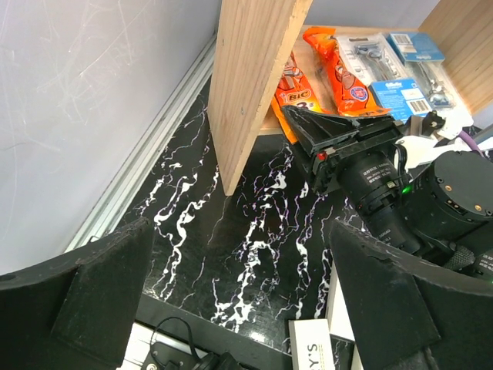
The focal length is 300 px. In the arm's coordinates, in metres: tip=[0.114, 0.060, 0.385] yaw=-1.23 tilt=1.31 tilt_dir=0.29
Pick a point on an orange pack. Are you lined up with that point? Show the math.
Orange pack: at (293, 92)
Spot straight below the gripper: (201, 297)
Error right in the picture ≈ 0.087 m
Error up in the picture ≈ 0.227 m
Picture right, in the arm's axes = (cos(yaw), sin(yaw)) = (cos(-1.23), sin(-1.23)) = (0.334, -0.942)
Picture up, in the arm's axes = (-sin(yaw), cos(yaw)) = (0.942, 0.334)
Move = error right × picture right + error up × picture up = 0.087 × (0.334, -0.942) + 0.227 × (0.942, 0.334) = (0.243, -0.006) m
New position = tip + move = (0.114, 0.060) + (0.243, -0.006) = (0.357, 0.054) m
Distance to move = √(0.243² + (-0.006)²) = 0.243 m
Lined up (within 0.02 m)? 0.243 ≥ 0.02, so no
